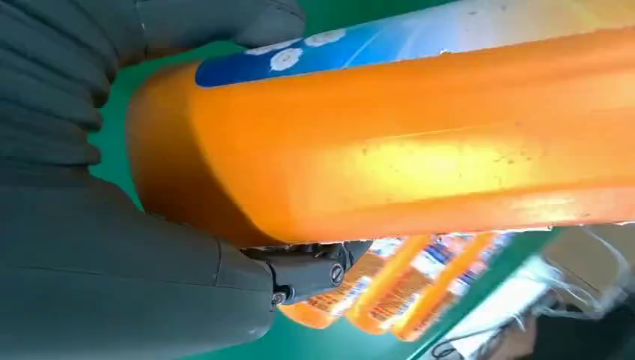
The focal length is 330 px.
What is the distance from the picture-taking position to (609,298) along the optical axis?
61.8cm

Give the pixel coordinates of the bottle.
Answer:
(419, 143)

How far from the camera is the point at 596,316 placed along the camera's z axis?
0.647 meters

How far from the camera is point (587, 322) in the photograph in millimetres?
667

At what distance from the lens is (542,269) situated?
2.214ft
